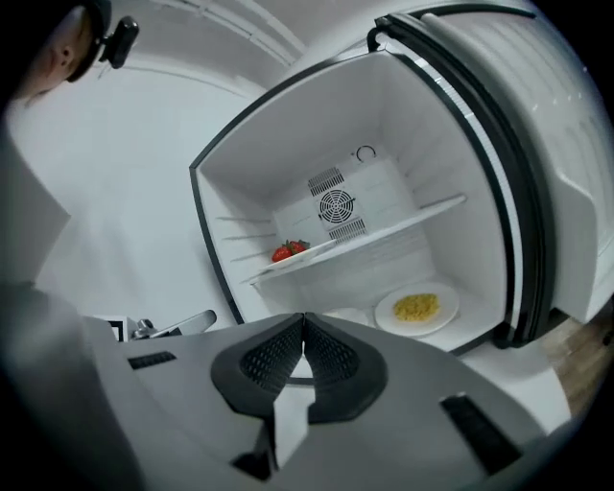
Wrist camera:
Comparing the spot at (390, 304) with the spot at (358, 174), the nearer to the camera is the spot at (390, 304).
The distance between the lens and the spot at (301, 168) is 35.5 centimeters.
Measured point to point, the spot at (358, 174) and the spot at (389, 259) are 22.2 centimeters apart.
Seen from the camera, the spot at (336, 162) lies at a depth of 33.8 centimeters.
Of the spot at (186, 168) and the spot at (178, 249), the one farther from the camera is the spot at (186, 168).
